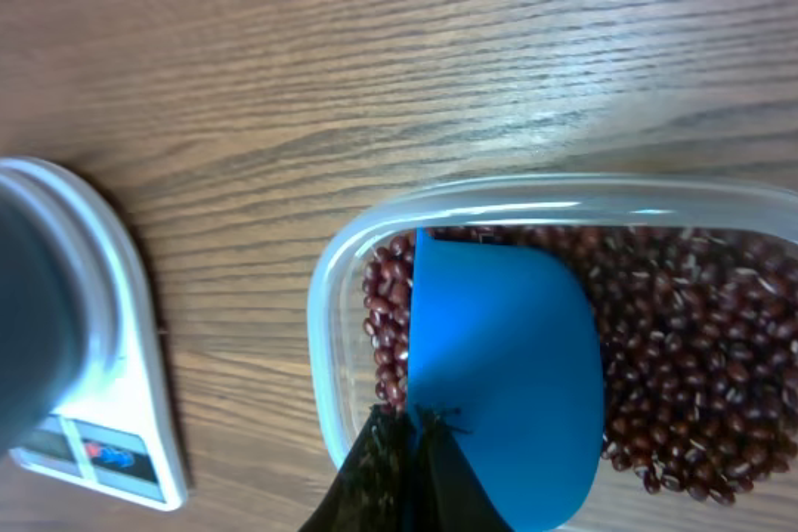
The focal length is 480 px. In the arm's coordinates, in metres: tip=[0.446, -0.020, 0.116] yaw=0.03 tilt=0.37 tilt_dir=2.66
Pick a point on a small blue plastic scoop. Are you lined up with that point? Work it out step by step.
Small blue plastic scoop: pixel (503, 333)
Where the gripper would land: (434, 411)
Offset right in the image ~ 0.012 m
Offset up in the image ~ 0.014 m
Image right, in the arm's axes = (cos(yaw), sin(yaw)) = (cos(0.03), sin(0.03)) = (1.000, 0.030)
Image up, in the arm's axes = (-sin(yaw), cos(yaw)) = (-0.030, 1.000)
Move = offset right * image right + offset up * image up = 0.012 * (1.000, 0.030) + 0.014 * (-0.030, 1.000) = (0.012, 0.014) m
Goal = tip + move = (0.446, -0.020) + (0.012, 0.014) = (0.458, -0.006) m
Length of the move = sqrt(0.012**2 + 0.014**2) = 0.018 m
Lined up (within 0.02 m)? 0.018 < 0.02, so yes
